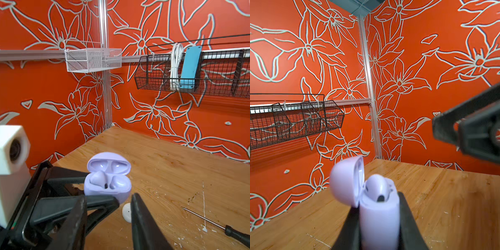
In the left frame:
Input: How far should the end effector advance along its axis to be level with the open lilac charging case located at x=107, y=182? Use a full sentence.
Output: Along the tool axis, the open lilac charging case located at x=107, y=182 sits beyond the tool tip by 4.0 cm.
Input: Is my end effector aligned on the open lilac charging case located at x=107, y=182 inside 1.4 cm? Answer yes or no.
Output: no
